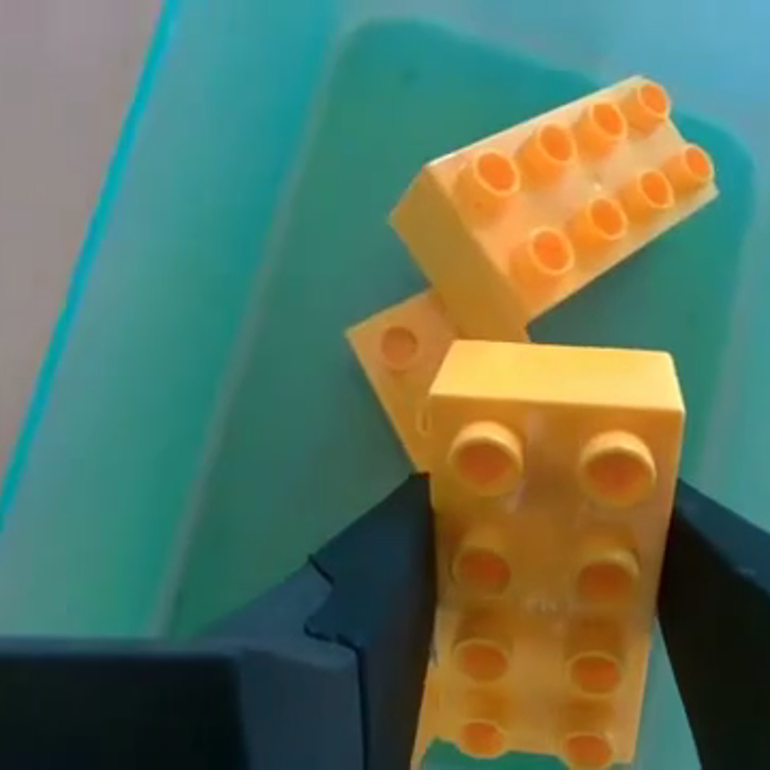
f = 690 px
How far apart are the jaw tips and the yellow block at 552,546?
0.7 inches
